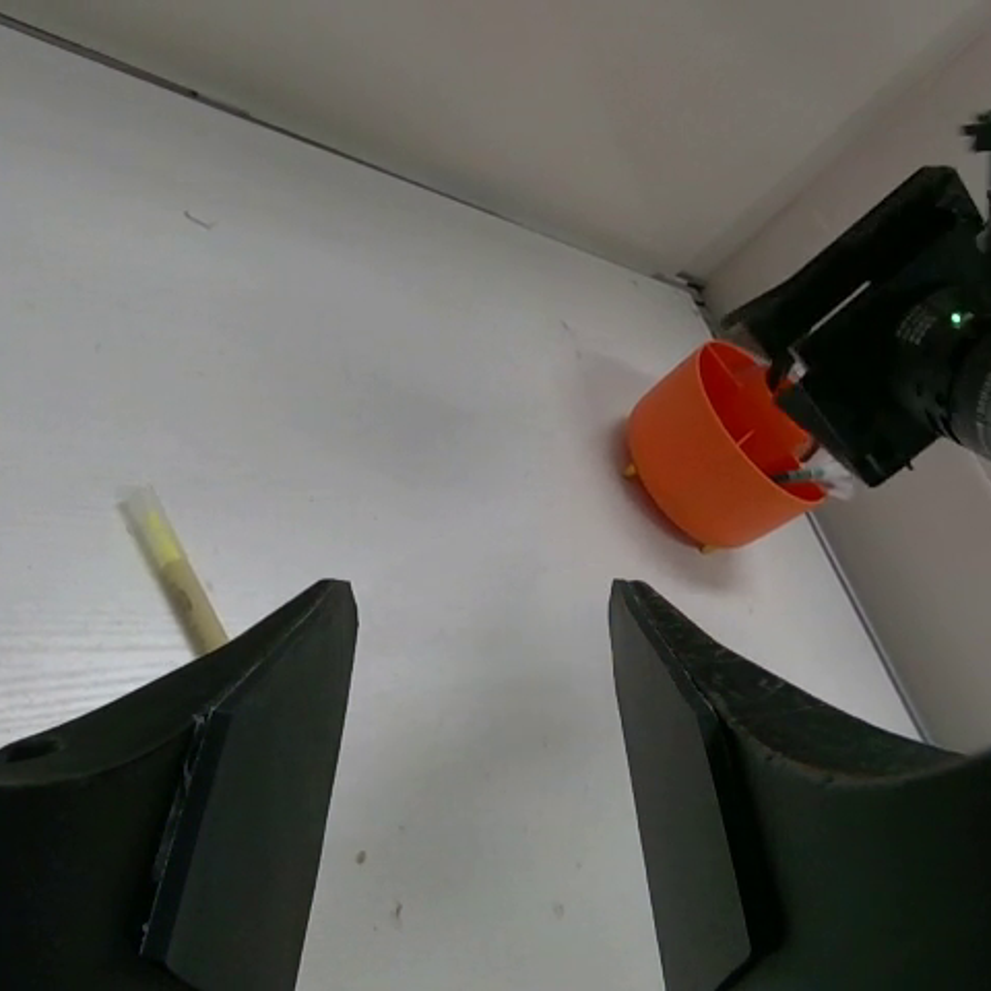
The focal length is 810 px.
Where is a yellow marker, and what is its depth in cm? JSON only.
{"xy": [141, 506], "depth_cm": 36.3}
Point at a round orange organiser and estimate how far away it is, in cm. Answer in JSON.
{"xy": [709, 438], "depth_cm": 56.4}
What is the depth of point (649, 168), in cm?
77.0
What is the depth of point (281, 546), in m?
0.40
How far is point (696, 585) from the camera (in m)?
0.61
